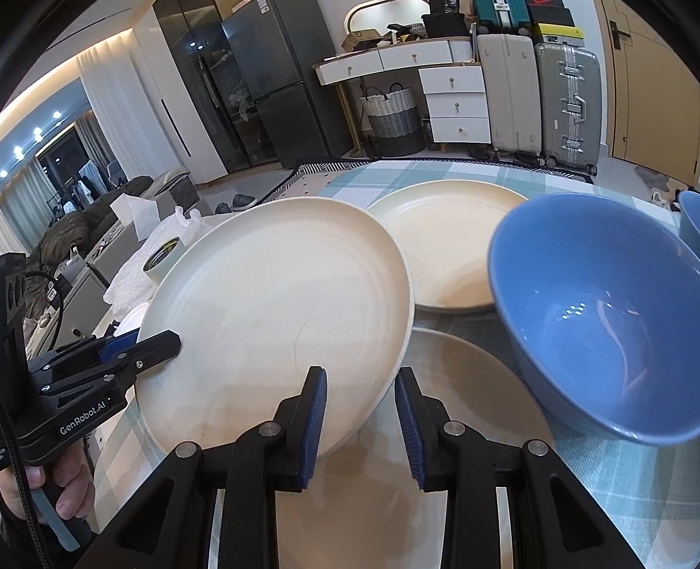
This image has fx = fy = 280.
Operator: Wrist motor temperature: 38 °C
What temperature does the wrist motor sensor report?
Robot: The wrist motor sensor reports 38 °C.
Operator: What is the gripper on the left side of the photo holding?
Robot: It is holding the edge of a cream-coloured plate.
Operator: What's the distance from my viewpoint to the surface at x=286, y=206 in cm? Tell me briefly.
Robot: Maybe 22.1 centimeters.
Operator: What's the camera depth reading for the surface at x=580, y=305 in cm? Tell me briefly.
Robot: It's 16.6 centimeters away.
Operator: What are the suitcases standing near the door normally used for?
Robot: Carrying belongings when travelling
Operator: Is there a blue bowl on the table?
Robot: Yes, there is.
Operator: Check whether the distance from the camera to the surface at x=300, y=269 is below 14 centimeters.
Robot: No.
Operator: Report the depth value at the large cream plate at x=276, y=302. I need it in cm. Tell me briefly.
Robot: Roughly 18.8 centimeters from the viewpoint.
